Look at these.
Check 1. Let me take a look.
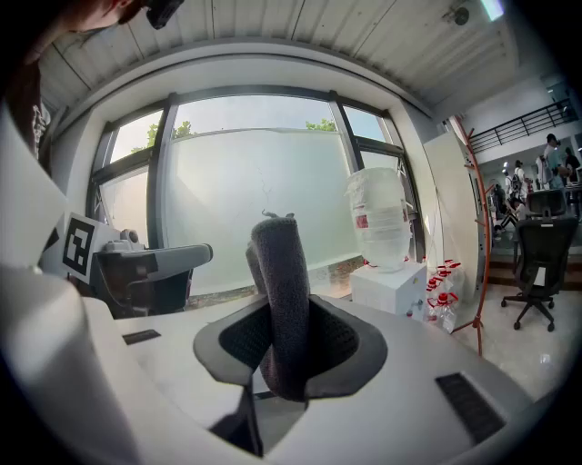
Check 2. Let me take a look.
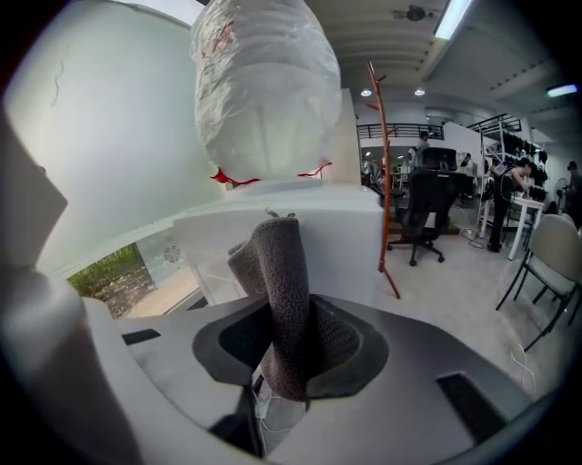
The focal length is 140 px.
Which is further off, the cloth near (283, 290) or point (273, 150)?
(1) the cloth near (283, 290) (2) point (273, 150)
(2)
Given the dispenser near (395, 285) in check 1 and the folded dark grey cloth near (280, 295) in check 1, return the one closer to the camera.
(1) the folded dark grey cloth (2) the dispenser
(1)
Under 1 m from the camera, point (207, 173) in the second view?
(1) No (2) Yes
(2)
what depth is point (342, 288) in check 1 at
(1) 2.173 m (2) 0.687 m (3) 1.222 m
(3)
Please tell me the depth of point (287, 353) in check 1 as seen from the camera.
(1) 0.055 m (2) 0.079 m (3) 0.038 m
(2)
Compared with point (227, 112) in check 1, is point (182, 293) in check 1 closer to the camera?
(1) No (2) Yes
(2)
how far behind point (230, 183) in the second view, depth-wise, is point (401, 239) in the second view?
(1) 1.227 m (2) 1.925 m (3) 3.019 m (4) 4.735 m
(1)
